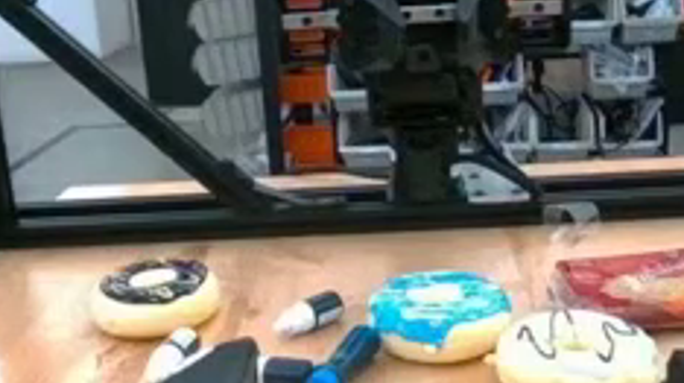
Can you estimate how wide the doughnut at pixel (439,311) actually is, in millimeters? 79 millimeters
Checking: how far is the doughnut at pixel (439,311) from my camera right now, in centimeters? 54.2 centimeters
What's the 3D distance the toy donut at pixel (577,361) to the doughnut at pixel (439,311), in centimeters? 9.0 centimeters
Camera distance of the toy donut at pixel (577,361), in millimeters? 484 millimeters
